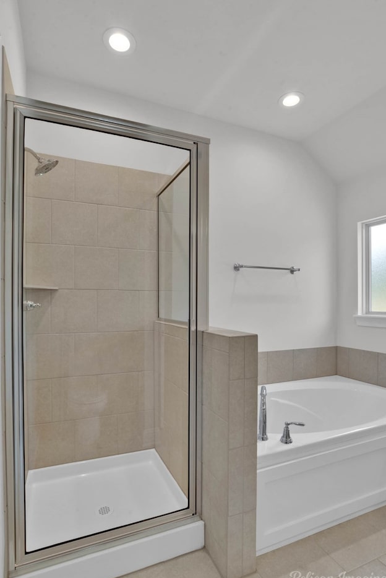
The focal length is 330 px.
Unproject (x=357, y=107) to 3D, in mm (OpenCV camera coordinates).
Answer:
(1186, -1302, 2353)

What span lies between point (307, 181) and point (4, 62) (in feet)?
7.87

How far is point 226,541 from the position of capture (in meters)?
1.39

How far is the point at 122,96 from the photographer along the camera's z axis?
7.44ft

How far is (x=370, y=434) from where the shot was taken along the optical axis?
1812 millimetres

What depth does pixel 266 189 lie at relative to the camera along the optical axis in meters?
2.70

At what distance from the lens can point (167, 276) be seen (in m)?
1.86

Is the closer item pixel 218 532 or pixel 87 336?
pixel 218 532

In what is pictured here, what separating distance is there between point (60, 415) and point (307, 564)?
4.57 ft

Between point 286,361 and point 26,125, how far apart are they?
94.6 inches

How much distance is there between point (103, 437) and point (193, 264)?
111 centimetres

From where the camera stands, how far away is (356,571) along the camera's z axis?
1451 mm

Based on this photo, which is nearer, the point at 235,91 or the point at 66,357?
the point at 66,357

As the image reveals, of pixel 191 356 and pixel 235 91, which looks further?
pixel 235 91

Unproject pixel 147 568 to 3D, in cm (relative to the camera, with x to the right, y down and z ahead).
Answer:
(-21, 126, 146)

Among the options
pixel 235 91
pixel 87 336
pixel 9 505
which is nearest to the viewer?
pixel 9 505

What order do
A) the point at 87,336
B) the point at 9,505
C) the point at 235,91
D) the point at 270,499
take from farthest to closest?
the point at 235,91
the point at 87,336
the point at 270,499
the point at 9,505

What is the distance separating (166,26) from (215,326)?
1.86 m

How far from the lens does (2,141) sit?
123 centimetres

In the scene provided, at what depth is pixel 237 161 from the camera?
2597mm

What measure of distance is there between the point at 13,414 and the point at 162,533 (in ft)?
2.91

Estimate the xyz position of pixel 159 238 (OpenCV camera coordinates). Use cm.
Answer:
(-20, -29, 190)

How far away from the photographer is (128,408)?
1.90 metres
